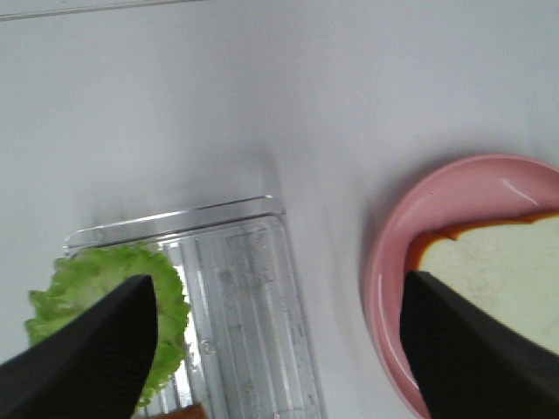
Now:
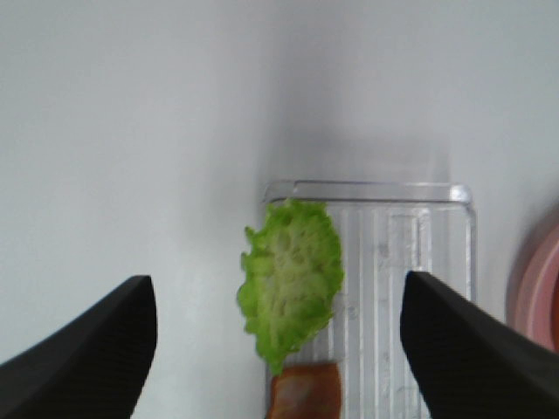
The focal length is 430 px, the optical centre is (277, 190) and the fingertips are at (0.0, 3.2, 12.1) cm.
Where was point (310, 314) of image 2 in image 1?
[159, 360]
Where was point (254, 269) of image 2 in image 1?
[50, 332]
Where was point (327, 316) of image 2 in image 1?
[179, 357]
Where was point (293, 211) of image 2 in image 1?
[95, 260]
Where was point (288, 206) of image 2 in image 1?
[83, 257]
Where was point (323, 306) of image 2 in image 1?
[173, 348]
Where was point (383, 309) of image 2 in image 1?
[238, 336]
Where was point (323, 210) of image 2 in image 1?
[145, 249]
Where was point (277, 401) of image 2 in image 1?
out of view
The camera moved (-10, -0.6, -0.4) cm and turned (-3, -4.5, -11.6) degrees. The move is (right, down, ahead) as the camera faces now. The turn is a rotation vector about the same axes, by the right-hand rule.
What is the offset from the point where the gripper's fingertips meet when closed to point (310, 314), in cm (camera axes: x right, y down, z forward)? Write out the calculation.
Match in image 1: (159, 360)
Lens distortion: small
Without the rotation = (159, 360) rotated by (3, 4.5, 11.6) degrees = (168, 309)
Disparity in x = 168 − 310 = -142 px
Pixels from centre = 168 − 277 = -109 px
Depth = (focal length × move right − pixels from centre × move ahead) ÷ disparity = (430 × (-10) − (-109) × (-0.4)) ÷ (-142) = (-4300 − 43.6) ÷ (-142) = -4343.6 ÷ (-142) = 30.6 cm
Right of the camera = (x − centre x) × depth ÷ focal length = (310 − 277) × 30.6 ÷ 430 = 2.3 cm
Down from the camera = (y − centre y) × depth ÷ focal length = (314 − 190) × 30.6 ÷ 430 = 8.8 cm
Offset = (right, down, depth) − fingertips = (2.3, 8.8, 30.6) − (0.0, 3.2, 12.1) = (2.3, 5.6, 18.5) cm
Is that point where the fingertips would close? no
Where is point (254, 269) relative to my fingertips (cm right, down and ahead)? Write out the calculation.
Match in image 1: (50, 332)
Lens distortion: small
Without the rotation = (50, 332) rotated by (3, 4.5, 11.6) degrees = (74, 260)
Disparity in x = 74 − 254 = -180 px
Pixels from centre = 74 − 277 = -203 px
Depth = (focal length × move right − pixels from centre × move ahead) ÷ disparity = (430 × (-10) − (-203) × (-0.4)) ÷ (-180) = (-4300 − 81.2) ÷ (-180) = -4381.2 ÷ (-180) = 24.3 cm
Right of the camera = (x − centre x) × depth ÷ focal length = (254 − 277) × 24.3 ÷ 430 = -1.3 cm
Down from the camera = (y − centre y) × depth ÷ focal length = (269 − 190) × 24.3 ÷ 430 = 4.5 cm
Offset = (right, down, depth) − fingertips = (-1.3, 4.5, 24.3) − (0.0, 3.2, 12.1) = (-1.3, 1.3, 12.2) cm
Is that point where the fingertips would close? no
